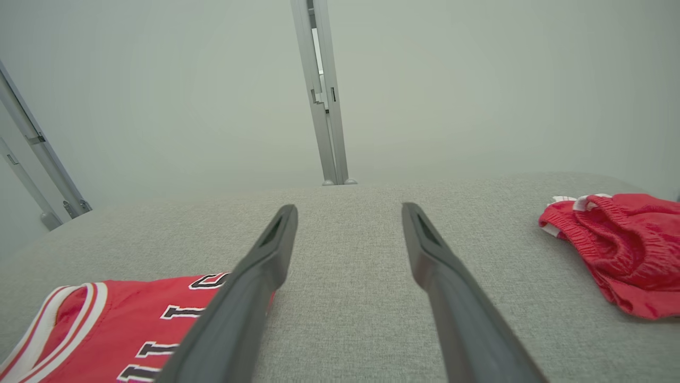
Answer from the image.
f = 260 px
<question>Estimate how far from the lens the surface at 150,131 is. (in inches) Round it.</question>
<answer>32 inches</answer>
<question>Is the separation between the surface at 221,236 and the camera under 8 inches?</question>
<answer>no</answer>
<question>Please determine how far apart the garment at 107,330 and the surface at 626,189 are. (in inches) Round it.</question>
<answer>25 inches</answer>
